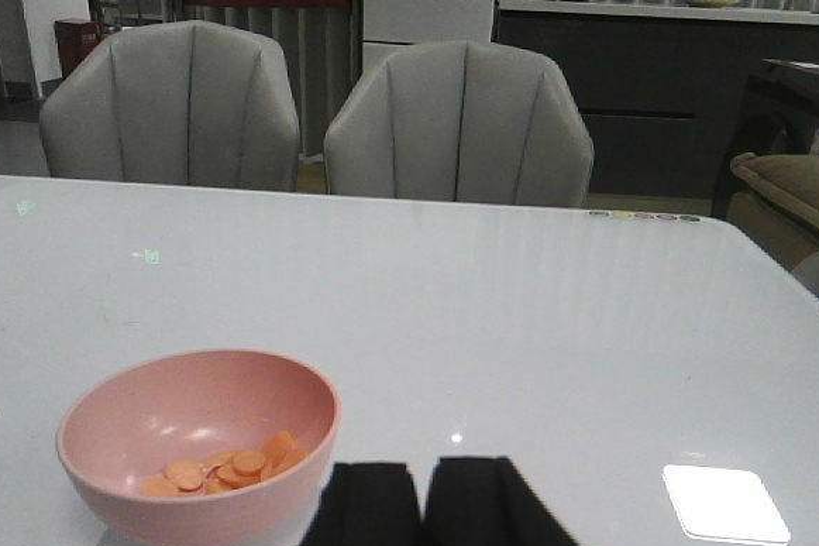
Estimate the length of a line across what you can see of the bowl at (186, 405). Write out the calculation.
Physical span: about 12.2 cm
Opposite edges: (58, 450), (330, 450)
Span in the image = 330 - 58 = 272 px
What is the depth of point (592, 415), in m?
0.47
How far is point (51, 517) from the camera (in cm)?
36.4
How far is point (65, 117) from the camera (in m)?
1.29
